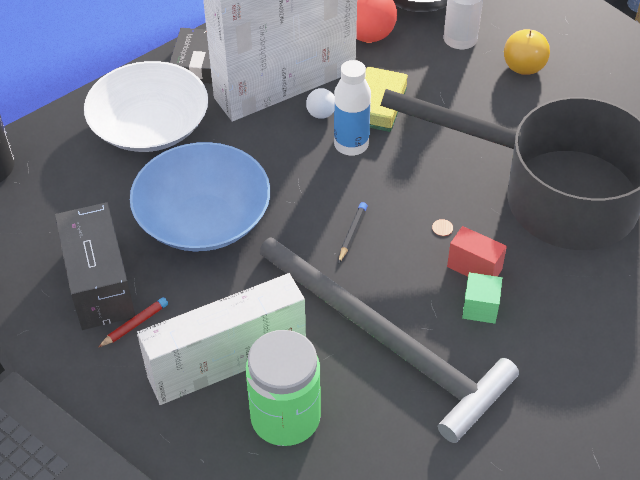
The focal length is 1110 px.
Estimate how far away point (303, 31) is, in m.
1.43
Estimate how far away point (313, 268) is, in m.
1.30
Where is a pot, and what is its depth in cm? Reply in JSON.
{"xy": [565, 161], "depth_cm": 142.9}
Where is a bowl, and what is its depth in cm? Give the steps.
Pixel: (146, 106)
Endpoints: (84, 106), (206, 106)
Size in pixels = 206 - 84 = 122 px
Actual size ~ 15.8 cm
Depth = focal length * actual size / size in pixels = 1110 * 15.8 / 122 = 143.8 cm
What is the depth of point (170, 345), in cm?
115.0
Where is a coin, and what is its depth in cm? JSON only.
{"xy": [442, 227], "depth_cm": 136.3}
